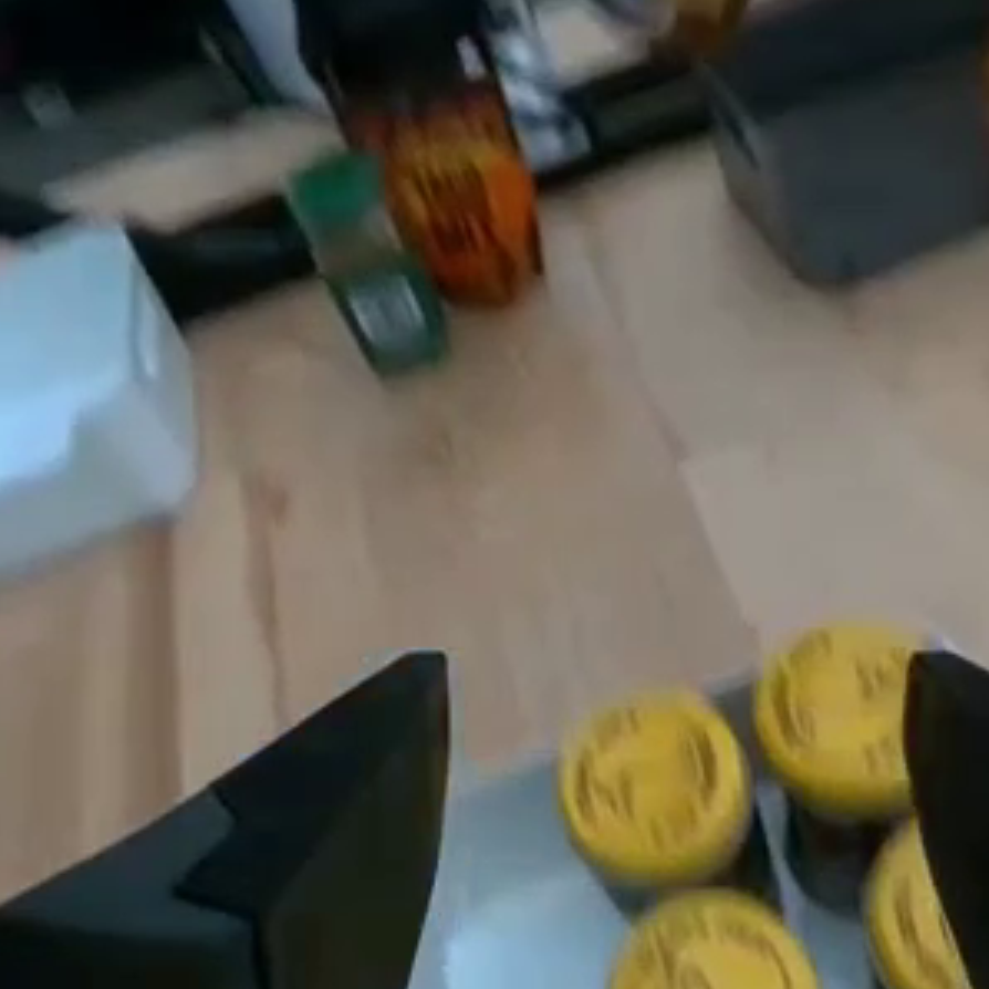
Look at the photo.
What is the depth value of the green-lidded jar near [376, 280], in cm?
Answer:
The camera is separated from the green-lidded jar near [376, 280] by 49.2 cm.
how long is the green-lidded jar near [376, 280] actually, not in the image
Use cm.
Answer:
The span of the green-lidded jar near [376, 280] along its longest direction is 10.7 cm.
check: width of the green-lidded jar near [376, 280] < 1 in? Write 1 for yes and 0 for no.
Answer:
0
